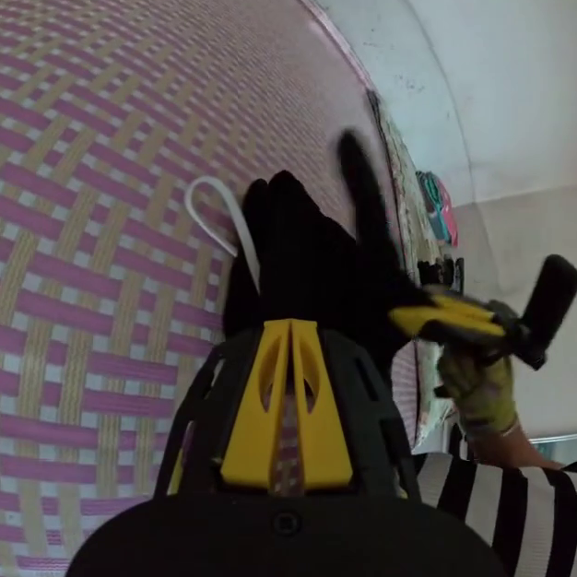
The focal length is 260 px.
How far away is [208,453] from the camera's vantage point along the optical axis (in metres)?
0.06

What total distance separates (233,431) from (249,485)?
0.67 inches

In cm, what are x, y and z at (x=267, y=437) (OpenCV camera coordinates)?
(-0.6, 4.3, 6.7)

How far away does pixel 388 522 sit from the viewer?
0.126 ft

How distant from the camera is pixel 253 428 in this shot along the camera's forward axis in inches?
2.73

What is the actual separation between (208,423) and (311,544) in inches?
1.79

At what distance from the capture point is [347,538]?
0.118 ft

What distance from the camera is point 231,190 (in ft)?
0.80

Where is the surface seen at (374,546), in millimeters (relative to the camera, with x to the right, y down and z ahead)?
(17, 52, 34)

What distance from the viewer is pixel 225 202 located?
0.23 metres

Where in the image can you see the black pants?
(306, 257)

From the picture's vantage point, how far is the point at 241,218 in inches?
8.55

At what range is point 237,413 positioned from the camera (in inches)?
2.90

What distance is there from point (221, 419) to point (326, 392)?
1.39 inches

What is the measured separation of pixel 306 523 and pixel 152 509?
0.04 meters
